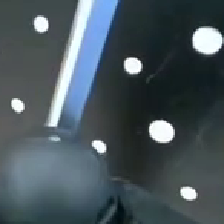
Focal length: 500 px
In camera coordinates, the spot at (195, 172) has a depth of 13 centimetres.
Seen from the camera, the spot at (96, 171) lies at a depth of 9 centimetres.
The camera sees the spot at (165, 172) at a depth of 13 centimetres.
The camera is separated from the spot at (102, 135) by 13 centimetres.
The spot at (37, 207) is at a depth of 8 centimetres.
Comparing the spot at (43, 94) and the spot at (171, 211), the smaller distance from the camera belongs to the spot at (171, 211).
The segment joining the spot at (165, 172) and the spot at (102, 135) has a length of 2 centimetres.
